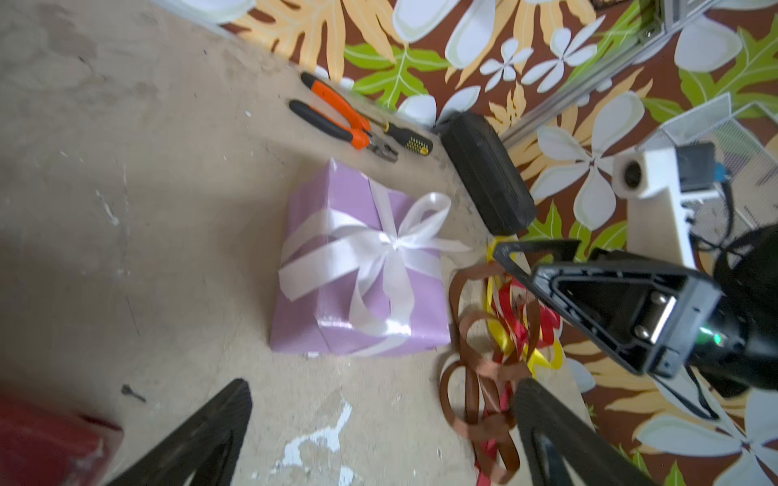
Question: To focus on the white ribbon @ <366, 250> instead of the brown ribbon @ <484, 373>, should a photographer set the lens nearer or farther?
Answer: nearer

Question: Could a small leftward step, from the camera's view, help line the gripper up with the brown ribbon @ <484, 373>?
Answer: no

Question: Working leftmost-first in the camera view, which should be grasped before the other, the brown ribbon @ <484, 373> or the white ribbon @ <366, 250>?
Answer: the white ribbon

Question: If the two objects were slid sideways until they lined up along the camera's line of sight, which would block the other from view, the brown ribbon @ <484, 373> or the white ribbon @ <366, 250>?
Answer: the white ribbon

